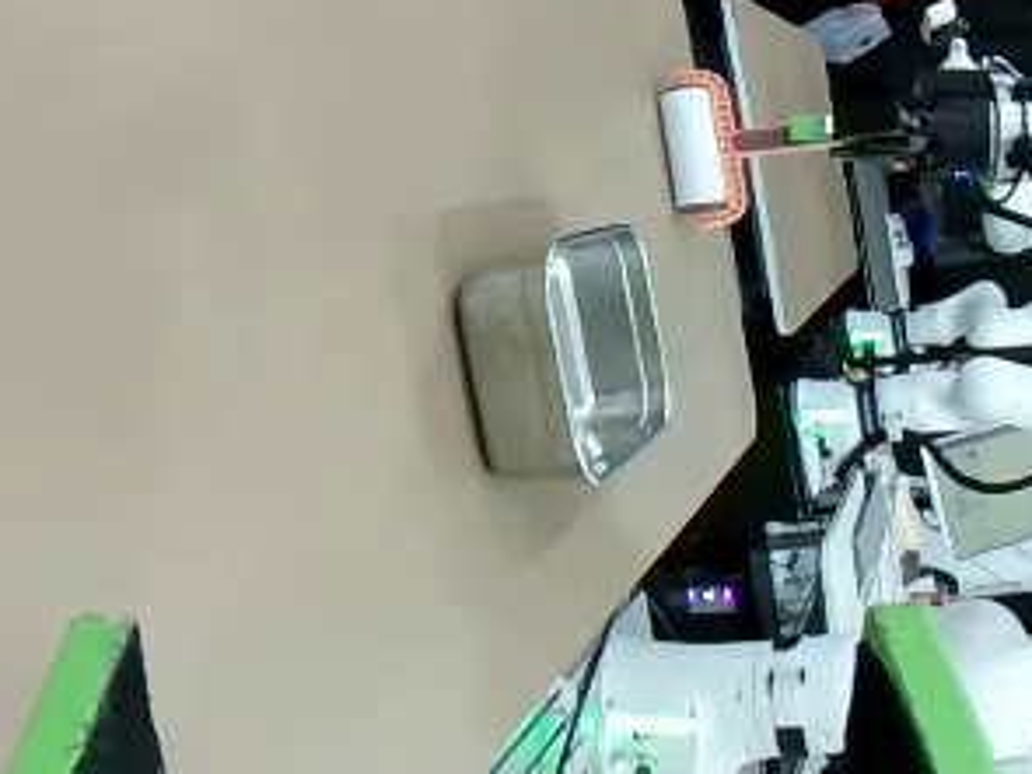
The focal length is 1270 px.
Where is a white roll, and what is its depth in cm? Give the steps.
Location: (687, 110)
Endpoints: (684, 87), (701, 209)
Apparent size = sqrt((701 - 684)^2 + (209 - 87)^2) = 123 px
Actual size: about 10.6 cm
Depth = focal length * actual size / apparent size = 1270 * 10.6 / 123 = 109.4 cm
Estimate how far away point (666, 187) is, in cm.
106.1
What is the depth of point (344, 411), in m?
0.53
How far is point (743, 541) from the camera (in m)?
2.24
